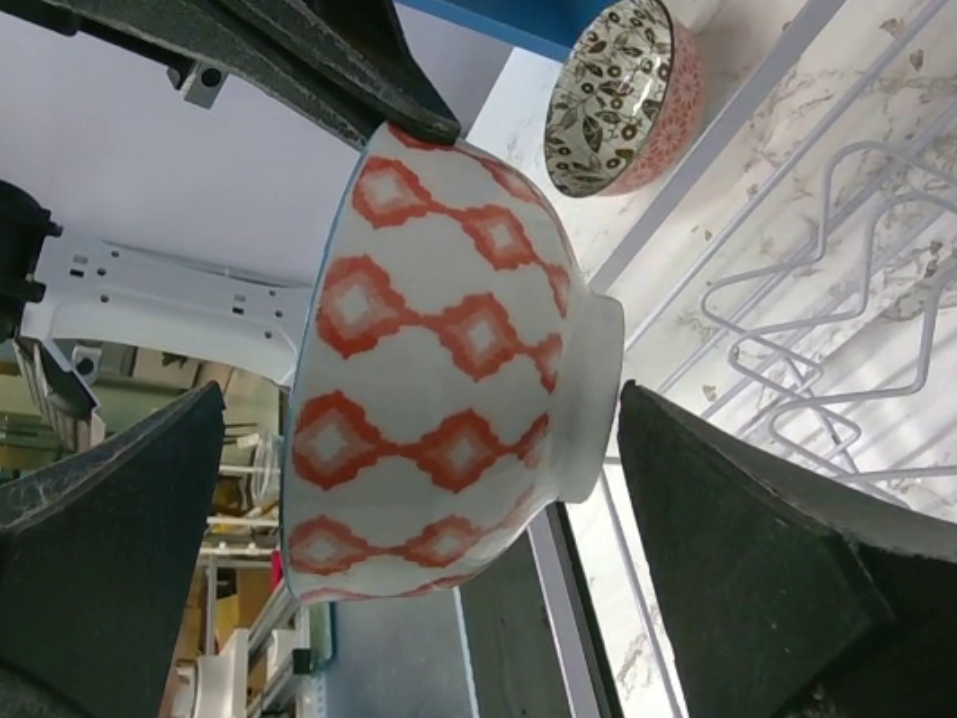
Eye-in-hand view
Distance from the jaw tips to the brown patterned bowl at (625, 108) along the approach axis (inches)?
11.9 in ahead.
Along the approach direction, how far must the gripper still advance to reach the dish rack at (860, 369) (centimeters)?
About 8.4 cm, forward only.
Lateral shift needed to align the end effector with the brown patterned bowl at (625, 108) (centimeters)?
12.9 cm right or so.
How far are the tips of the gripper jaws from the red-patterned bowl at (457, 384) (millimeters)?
Something like 30 mm.
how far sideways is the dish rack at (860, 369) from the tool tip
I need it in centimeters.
Something like 18.1 cm right.
